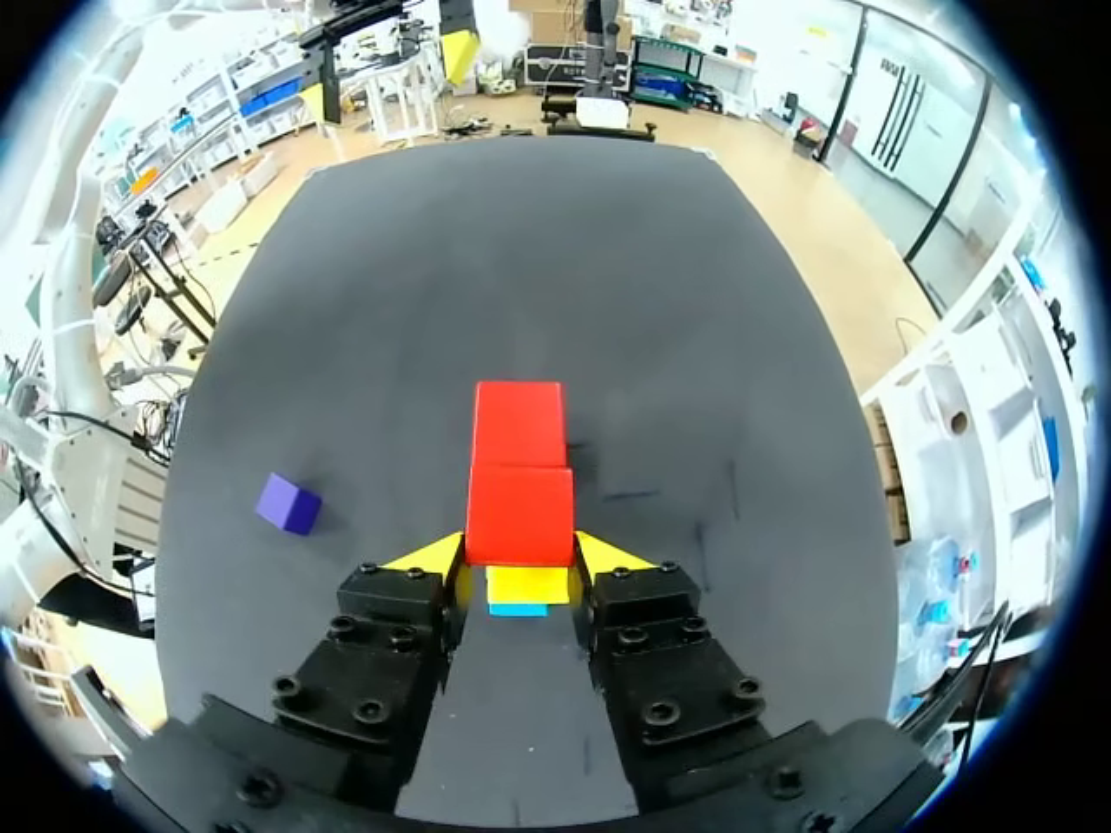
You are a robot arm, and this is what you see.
width (the red cube near (518,507)) (cm) ... 2.9
the red cube near (518,507) range from camera (cm) ... 9.9
the small purple cube near (290,507) depth value (cm) ... 18.7
